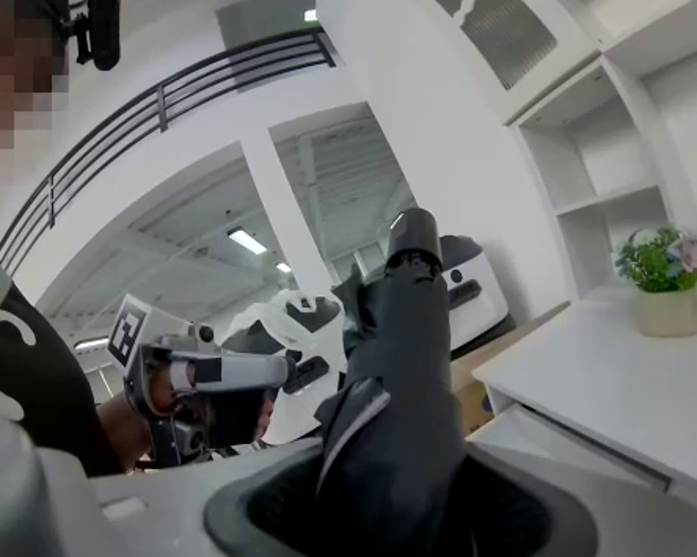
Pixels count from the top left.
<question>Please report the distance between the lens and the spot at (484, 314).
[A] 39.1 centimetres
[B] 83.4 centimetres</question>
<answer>B</answer>
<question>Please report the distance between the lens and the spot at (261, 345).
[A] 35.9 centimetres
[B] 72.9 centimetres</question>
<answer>B</answer>
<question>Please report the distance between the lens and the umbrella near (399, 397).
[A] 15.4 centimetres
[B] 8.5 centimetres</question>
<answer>B</answer>
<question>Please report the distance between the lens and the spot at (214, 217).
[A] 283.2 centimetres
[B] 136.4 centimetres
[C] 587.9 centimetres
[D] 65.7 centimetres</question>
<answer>A</answer>
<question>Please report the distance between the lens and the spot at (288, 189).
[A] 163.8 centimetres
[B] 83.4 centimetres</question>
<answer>A</answer>
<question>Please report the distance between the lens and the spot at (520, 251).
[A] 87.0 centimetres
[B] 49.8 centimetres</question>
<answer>A</answer>
